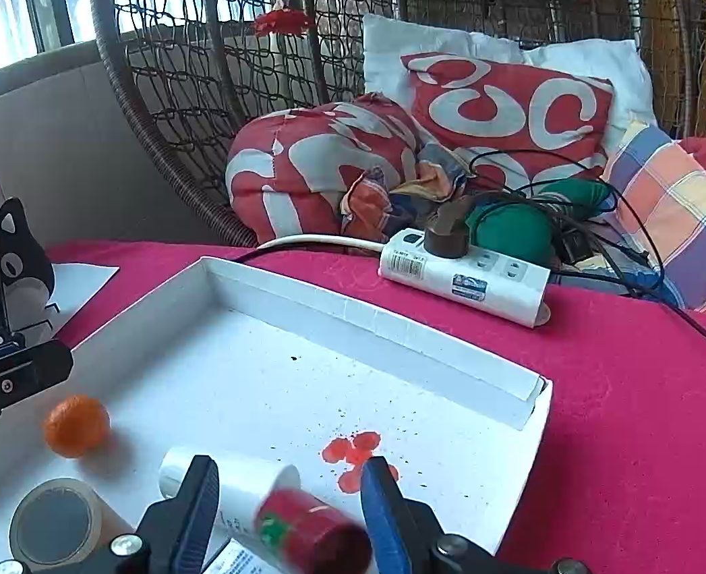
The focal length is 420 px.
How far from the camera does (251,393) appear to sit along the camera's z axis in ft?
0.788

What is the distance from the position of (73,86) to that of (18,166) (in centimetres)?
15.8

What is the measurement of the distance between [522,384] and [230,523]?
0.510ft

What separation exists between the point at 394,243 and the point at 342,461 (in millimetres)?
175

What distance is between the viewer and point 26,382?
0.115 m

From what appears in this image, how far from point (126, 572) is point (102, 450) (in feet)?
0.615

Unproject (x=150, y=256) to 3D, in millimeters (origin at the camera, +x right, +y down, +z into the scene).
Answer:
(-207, -37, 395)

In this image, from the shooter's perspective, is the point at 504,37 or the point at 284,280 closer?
the point at 284,280

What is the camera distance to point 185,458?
6.52 inches

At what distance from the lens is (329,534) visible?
0.126 m

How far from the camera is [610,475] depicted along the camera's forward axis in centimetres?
18.0

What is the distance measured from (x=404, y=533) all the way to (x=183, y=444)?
175 mm

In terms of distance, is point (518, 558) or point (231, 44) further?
point (231, 44)

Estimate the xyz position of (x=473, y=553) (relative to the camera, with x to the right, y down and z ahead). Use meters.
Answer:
(0.027, 0.052, 0.070)

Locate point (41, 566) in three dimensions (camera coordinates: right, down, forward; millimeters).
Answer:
(-121, 106, 101)

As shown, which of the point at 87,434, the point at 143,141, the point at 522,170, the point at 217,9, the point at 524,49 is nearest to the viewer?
the point at 87,434

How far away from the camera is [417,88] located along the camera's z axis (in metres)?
0.665

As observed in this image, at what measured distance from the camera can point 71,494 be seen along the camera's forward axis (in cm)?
13.2

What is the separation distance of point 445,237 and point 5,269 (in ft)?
1.219

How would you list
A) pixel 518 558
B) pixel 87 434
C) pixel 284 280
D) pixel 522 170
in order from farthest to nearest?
pixel 522 170, pixel 284 280, pixel 87 434, pixel 518 558

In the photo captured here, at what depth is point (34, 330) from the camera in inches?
11.31

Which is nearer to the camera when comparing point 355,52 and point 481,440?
point 481,440

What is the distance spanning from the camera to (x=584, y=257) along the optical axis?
43.7 cm
